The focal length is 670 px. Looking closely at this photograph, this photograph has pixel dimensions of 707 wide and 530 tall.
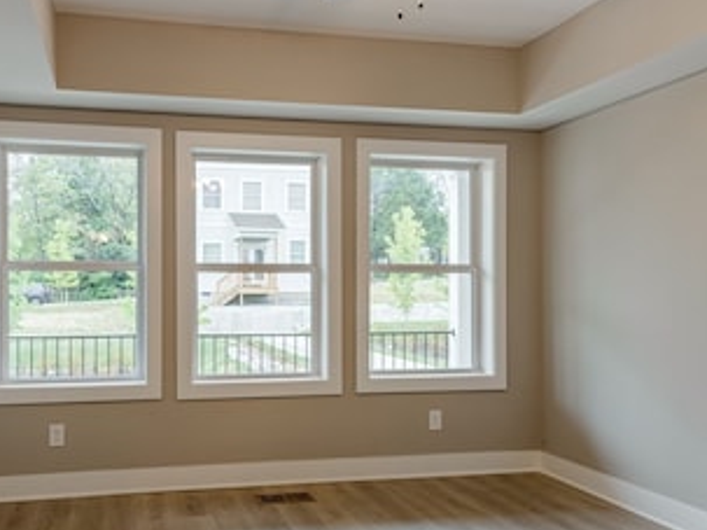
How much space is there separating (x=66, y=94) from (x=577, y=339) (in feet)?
11.1

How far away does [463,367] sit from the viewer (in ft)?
15.5

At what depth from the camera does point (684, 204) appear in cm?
366

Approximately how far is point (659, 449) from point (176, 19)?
345 cm

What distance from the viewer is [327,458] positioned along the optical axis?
13.8 feet

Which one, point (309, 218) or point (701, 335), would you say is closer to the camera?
point (701, 335)

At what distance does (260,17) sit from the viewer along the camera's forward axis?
3632mm

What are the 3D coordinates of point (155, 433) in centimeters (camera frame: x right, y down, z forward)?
(-121, 102, 385)

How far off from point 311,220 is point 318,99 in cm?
80

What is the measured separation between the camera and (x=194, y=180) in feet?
13.2

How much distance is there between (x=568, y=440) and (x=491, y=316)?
92 cm

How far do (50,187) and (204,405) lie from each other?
5.30 ft

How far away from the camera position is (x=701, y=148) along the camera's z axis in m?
3.58

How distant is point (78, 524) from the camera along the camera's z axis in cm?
323

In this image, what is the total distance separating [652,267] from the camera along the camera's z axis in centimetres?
386

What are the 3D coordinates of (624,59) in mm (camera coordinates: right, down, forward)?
(1269, -979, 3499)

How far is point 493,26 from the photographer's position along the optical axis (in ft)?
13.0

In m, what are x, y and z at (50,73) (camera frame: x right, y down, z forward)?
(-1.52, -0.95, 3.19)

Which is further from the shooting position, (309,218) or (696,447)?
(309,218)

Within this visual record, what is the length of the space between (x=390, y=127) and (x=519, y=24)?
0.94 m
